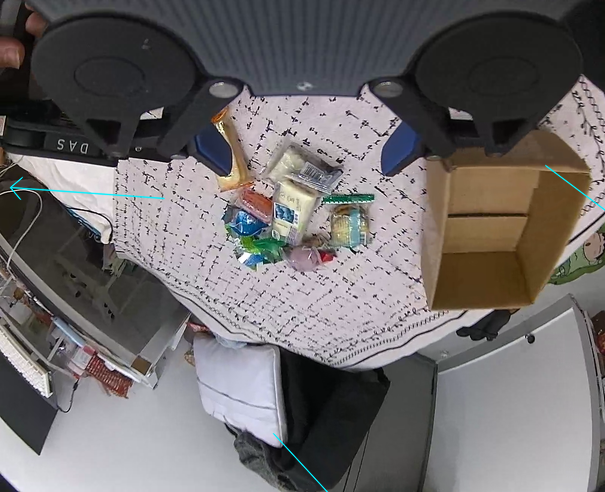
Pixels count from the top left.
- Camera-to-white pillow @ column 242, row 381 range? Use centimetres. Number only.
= 62.8
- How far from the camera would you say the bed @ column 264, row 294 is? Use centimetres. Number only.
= 50.9
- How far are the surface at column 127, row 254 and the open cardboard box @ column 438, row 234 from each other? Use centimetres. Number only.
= 61.9
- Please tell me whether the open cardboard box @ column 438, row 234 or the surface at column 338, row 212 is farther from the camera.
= surface at column 338, row 212
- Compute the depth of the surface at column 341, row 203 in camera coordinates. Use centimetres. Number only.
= 33.3
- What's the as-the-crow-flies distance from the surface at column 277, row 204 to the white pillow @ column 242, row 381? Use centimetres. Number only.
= 52.0
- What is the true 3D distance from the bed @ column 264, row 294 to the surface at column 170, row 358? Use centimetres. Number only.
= 62.7
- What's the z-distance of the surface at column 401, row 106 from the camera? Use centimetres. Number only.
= 6.6
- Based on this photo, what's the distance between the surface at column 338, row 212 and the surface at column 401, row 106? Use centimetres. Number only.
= 27.0
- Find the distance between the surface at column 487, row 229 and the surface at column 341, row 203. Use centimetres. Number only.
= 19.4
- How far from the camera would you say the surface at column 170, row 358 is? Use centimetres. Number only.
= 86.2
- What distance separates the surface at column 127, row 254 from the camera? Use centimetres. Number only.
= 55.5
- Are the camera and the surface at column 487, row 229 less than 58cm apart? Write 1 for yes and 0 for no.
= 1
